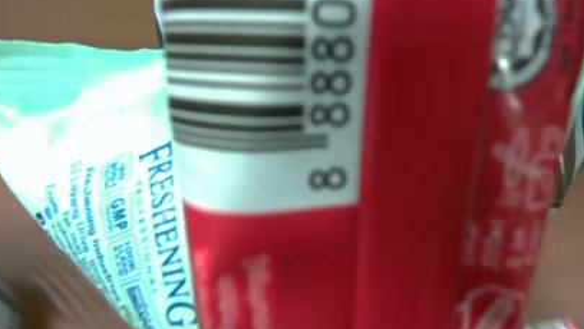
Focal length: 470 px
**Question:** What is the direct line distance between the point at (60, 25) and the point at (557, 282) (metres)? Digits only.
**Answer:** 0.626

**Question:** Is the point at (319, 167) more distant from the camera than 0.031 meters?
**Answer:** yes

**Question:** Q: distance between the point at (319, 167) and the point at (419, 234) (metres)? Digits only.
**Answer:** 0.017

**Question:** How far does the camera sit from the point at (0, 178) (metres)? Digits only.
**Answer:** 0.535

**Question:** From where the camera stands, is the point at (60, 25) or the point at (557, 282) closer?
**Answer:** point at (557, 282)

**Question:** I'd like the distance from the camera to the point at (419, 234). Use metres. Digits only.
**Answer:** 0.063

**Question:** Which of the point at (464, 45) and the point at (570, 288) is at the front, depth-wise?
**Answer:** point at (464, 45)

